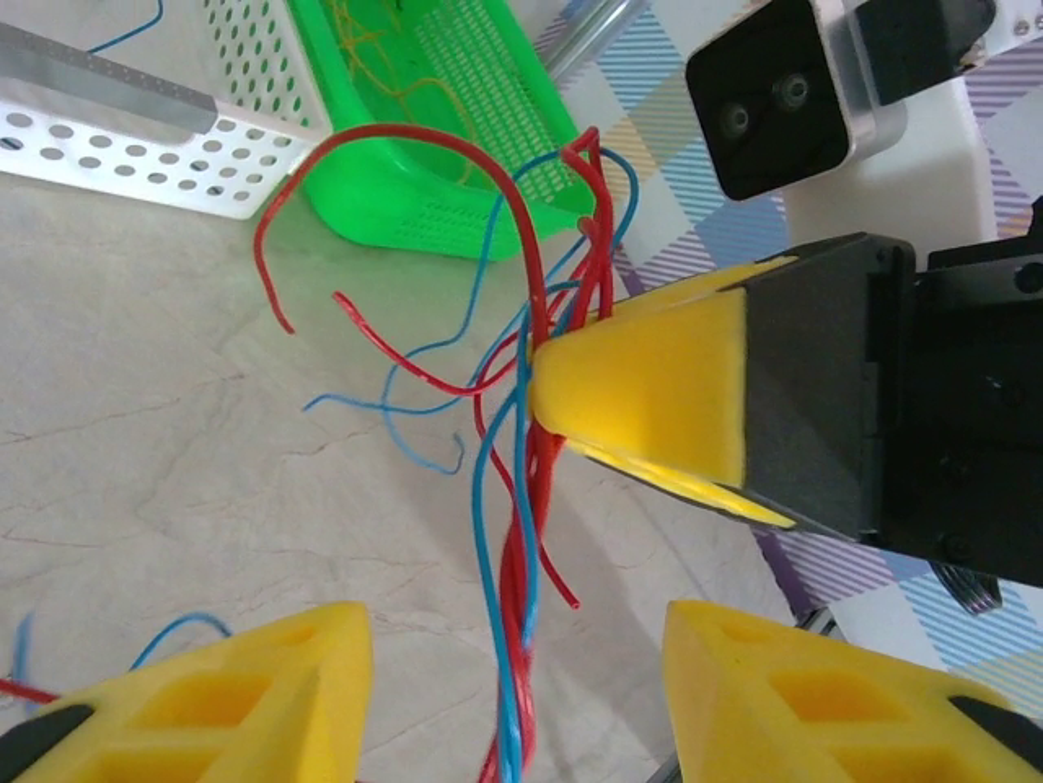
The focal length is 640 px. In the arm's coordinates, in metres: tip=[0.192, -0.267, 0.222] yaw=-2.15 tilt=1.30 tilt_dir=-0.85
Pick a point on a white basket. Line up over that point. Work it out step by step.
White basket: at (233, 49)
Going straight down, the gripper lands: below the picture
Error right in the picture ≈ -0.087 m
Error up in the picture ≈ 0.384 m
Picture right, in the arm's axes = (cos(yaw), sin(yaw)) = (cos(-2.15), sin(-2.15)) = (-0.547, -0.837)
Picture up, in the arm's axes = (-sin(yaw), cos(yaw)) = (0.837, -0.547)
Move = error right * picture right + error up * picture up = -0.087 * (-0.547, -0.837) + 0.384 * (0.837, -0.547) = (0.369, -0.137) m
Goal = tip + move = (0.192, -0.267) + (0.369, -0.137) = (0.561, -0.404) m
Length of the move = sqrt(0.369^2 + (-0.137)^2) = 0.394 m
Lined up before the move (within 0.02 m)? 0.394 >= 0.02, so no
